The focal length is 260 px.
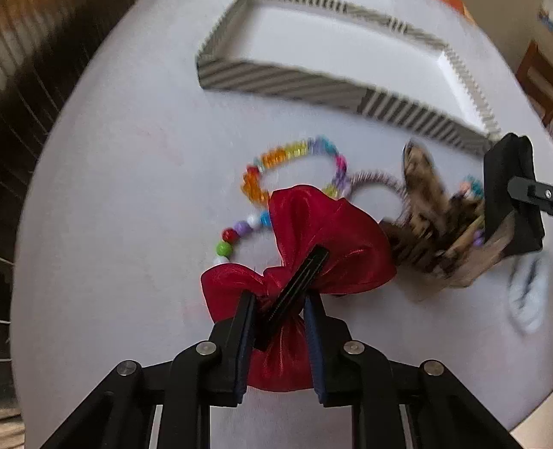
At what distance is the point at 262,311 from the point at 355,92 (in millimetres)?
189

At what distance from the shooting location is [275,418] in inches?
5.05

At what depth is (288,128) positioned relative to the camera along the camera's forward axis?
204mm

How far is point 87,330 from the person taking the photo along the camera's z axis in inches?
5.10

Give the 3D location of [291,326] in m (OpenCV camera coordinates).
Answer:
(0.006, 0.045, 0.109)

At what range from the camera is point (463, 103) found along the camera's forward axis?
0.883 feet

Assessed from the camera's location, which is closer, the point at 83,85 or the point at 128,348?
the point at 128,348

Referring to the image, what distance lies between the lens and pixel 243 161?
18.7 cm

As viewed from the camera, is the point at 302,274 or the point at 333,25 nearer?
the point at 302,274

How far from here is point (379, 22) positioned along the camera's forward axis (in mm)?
281

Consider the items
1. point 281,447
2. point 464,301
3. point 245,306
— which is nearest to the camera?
point 245,306

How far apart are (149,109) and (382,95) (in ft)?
0.659

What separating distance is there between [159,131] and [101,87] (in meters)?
0.112

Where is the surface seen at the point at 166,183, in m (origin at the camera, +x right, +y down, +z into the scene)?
(-0.077, -0.029, 0.173)

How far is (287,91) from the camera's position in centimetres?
20.8

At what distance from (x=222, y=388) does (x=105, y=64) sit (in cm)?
33.3

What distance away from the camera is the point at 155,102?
19.9 cm

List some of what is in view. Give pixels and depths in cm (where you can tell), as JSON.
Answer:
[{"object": "leopard bow", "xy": [423, 191]}, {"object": "round-bead bracelet", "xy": [234, 234]}, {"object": "striped tray", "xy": [281, 82], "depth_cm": 19.9}, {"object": "rainbow bead bracelet", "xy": [281, 157]}, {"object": "red bow hair clip", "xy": [324, 234], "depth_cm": 11.3}, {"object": "grey hair tie", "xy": [371, 178]}]
